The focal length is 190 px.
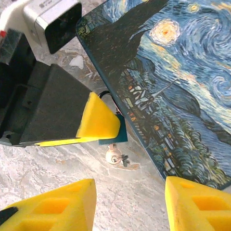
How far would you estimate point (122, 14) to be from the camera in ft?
0.506

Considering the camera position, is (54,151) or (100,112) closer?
(100,112)

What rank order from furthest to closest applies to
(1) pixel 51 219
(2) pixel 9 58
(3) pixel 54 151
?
(3) pixel 54 151 > (2) pixel 9 58 > (1) pixel 51 219

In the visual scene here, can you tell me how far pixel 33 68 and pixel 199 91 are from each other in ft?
0.374

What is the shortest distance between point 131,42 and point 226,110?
84mm

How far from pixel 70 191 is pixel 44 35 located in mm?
114

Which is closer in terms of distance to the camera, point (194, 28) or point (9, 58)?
point (9, 58)

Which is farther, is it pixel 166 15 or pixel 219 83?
pixel 166 15

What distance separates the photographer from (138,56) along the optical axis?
14.0 centimetres

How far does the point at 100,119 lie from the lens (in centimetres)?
14.1

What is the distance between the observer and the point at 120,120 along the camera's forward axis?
0.161 meters

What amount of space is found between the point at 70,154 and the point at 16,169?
0.235 feet

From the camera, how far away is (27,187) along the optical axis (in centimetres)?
22.4

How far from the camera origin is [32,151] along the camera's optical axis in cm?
23.4

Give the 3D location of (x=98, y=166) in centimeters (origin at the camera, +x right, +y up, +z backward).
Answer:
(-1.8, -5.6, -20.6)

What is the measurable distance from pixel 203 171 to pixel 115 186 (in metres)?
0.109

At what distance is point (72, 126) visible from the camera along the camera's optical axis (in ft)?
0.421

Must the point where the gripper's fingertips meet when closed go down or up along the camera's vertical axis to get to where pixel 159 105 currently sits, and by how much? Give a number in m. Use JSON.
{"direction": "up", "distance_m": 0.043}

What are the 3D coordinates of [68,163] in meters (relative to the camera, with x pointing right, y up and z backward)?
(-0.053, -0.055, -0.217)

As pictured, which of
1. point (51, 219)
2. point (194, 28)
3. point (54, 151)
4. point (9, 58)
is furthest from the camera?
point (54, 151)

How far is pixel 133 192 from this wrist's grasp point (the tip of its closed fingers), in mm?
106

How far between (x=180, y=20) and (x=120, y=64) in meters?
0.056

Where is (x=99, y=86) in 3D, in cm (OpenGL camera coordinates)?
(-1.9, 3.5, -23.1)

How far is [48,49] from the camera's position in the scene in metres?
0.153

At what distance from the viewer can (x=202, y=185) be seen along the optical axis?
78 millimetres

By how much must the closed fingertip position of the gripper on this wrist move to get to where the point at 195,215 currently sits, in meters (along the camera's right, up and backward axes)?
(0.017, 0.004, 0.036)

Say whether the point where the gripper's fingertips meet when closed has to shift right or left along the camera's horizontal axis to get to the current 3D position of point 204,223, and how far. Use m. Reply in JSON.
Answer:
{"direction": "right", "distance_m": 0.019}
